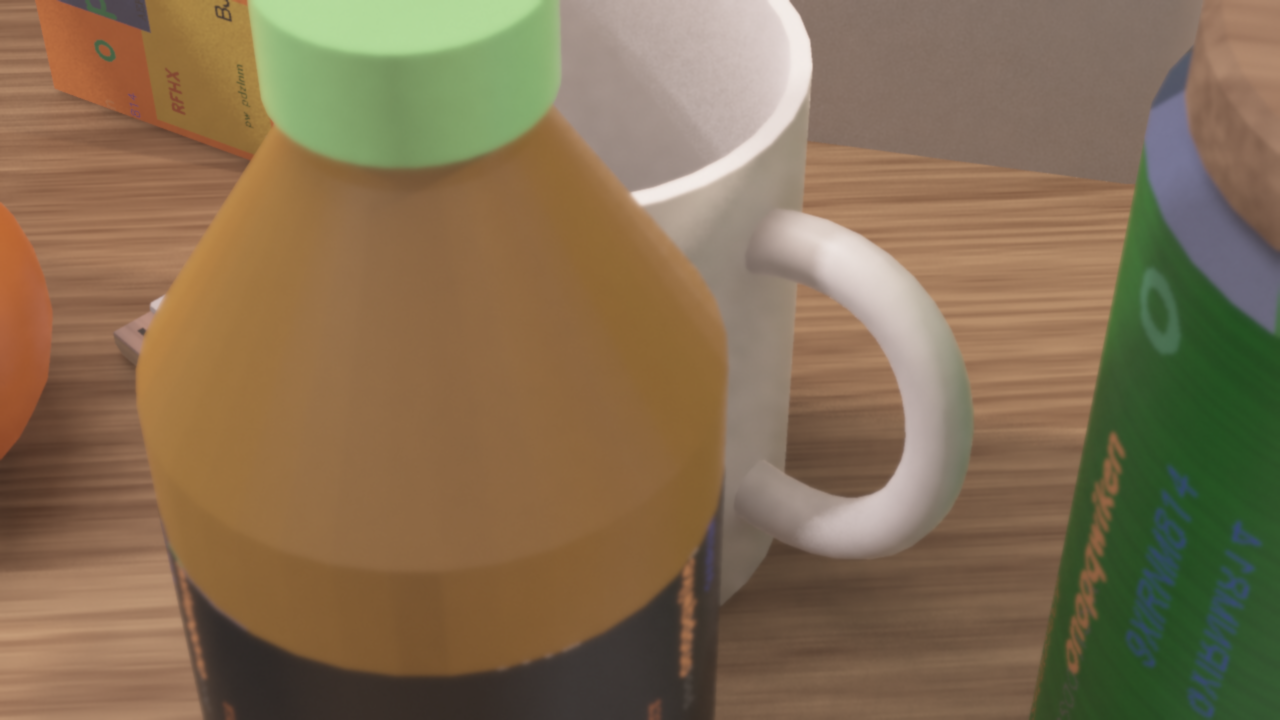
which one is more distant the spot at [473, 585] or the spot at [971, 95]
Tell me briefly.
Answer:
The spot at [971, 95] lies farther out.
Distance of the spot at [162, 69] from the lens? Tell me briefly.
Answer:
45.2 cm from the camera.
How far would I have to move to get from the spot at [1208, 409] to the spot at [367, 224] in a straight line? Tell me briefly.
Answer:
approx 10.3 cm
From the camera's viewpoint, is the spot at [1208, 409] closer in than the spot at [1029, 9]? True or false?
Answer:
true
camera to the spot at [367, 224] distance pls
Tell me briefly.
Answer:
The depth is 21.2 cm.
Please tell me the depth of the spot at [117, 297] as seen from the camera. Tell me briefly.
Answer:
The spot at [117, 297] sits about 42.5 cm away.
